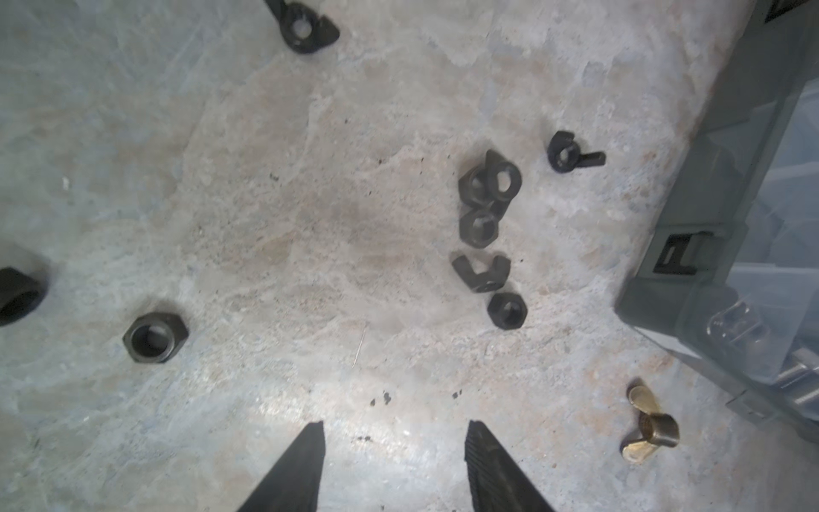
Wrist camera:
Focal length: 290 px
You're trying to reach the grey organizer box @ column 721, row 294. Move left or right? Horizontally, the grey organizer box is offset from the gripper to the right.
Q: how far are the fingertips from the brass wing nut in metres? Measured from the fingertips, the brass wing nut is 0.23 m away.
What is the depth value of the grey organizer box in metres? The grey organizer box appears at a camera distance of 0.17 m.
